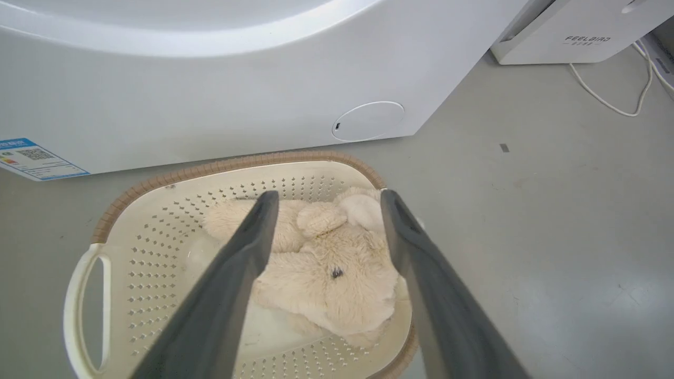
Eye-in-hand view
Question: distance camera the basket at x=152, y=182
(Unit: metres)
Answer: About 0.26 metres

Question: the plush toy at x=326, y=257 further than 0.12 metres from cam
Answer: Yes

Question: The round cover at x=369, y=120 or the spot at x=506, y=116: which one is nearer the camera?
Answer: The round cover at x=369, y=120

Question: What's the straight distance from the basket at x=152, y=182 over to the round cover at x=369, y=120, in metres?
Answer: About 0.29 metres

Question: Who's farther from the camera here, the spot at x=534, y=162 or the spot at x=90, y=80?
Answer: The spot at x=534, y=162

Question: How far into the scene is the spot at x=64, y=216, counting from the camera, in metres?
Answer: About 0.38 metres

